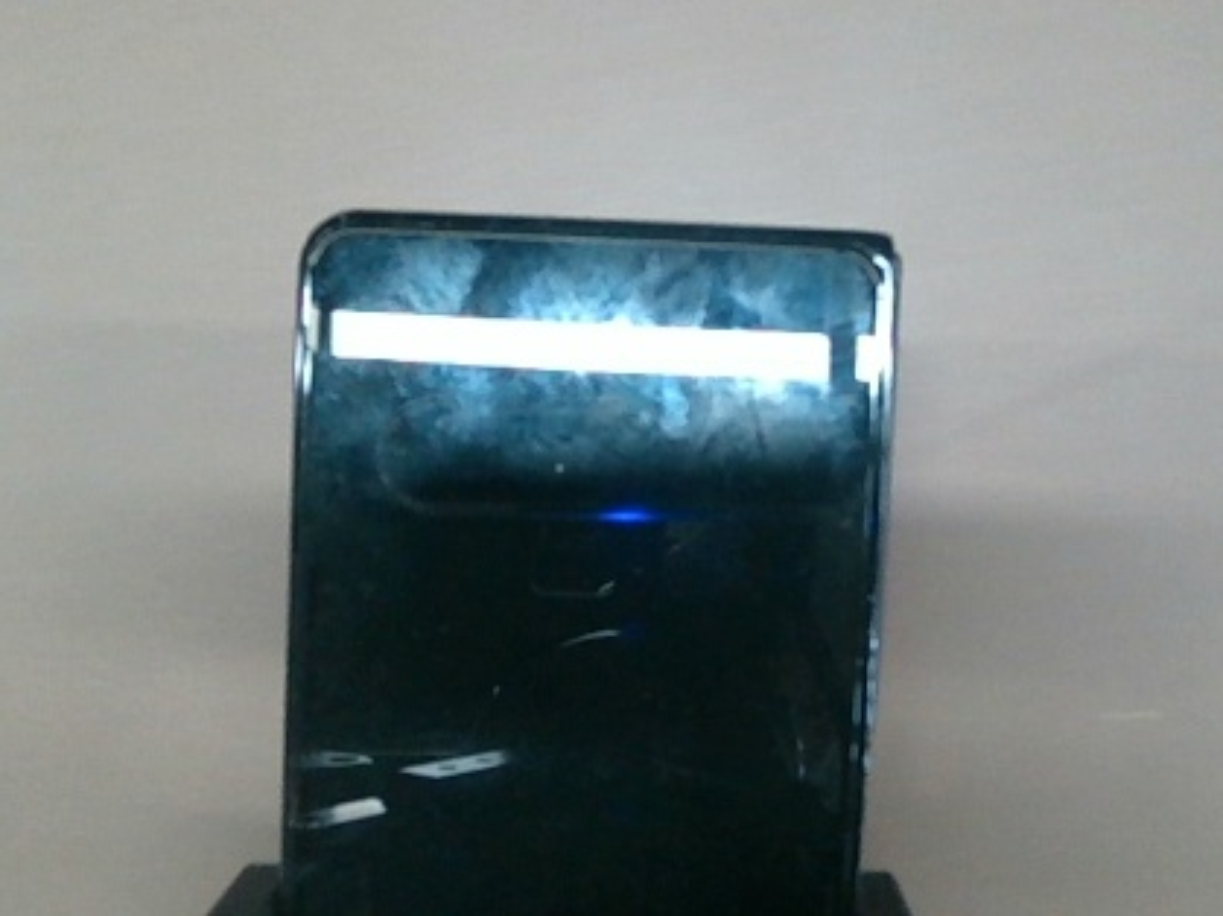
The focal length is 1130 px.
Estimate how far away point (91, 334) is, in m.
0.209
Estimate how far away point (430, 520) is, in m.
0.135
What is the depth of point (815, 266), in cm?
13.3
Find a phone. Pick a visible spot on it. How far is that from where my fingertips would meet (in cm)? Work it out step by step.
Where the fingertips would meet: pixel (578, 914), depth ≈ 16.4 cm
Phone: pixel (591, 441), depth ≈ 13.4 cm
Ahead = object depth - fingertip depth = 13.4 - 16.4 = -3.0 cm
Right of the fingertips ≈ 0.4 cm
Down from the fingertips ≈ -6.7 cm
Total distance = √(ahead² + right² + down²) = √((-3.0)² + 0.4² + (-6.7)²) = 7.4 cm
